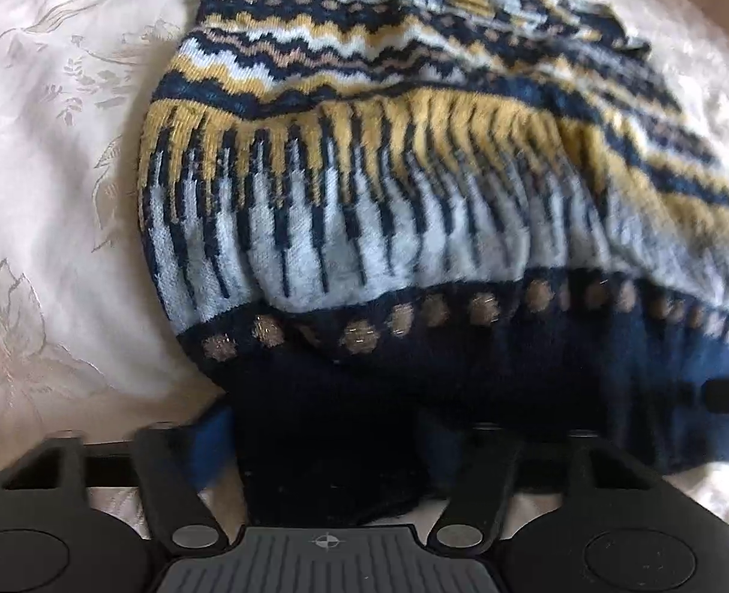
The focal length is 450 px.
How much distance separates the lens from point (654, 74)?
1.066 ft

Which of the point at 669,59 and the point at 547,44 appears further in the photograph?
the point at 669,59

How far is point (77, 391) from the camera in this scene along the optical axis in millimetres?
121

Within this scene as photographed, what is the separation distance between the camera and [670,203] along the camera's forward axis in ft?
0.706

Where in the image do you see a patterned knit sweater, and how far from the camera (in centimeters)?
(392, 172), 16.8 centimeters

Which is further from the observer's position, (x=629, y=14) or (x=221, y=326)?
(x=629, y=14)

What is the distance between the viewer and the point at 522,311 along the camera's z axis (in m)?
0.164

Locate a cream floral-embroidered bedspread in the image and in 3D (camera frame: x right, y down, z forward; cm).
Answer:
(2, 172), at (-15.4, -5.5, 14.0)

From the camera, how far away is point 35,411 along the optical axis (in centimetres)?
11.3

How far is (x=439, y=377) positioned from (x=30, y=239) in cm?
16.1

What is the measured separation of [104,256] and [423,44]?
0.656ft

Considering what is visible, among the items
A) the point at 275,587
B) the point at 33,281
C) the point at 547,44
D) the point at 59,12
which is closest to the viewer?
the point at 275,587

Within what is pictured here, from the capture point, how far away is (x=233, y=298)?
0.142m

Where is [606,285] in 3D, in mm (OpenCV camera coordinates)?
(103, -5, 171)

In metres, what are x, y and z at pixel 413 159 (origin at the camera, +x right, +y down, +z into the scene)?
(0.020, -0.054, 0.172)

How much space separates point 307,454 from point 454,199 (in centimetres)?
10.8

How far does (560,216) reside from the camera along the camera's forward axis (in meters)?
0.175

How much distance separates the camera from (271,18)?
0.221 m

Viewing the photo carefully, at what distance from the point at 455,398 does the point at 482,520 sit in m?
0.092
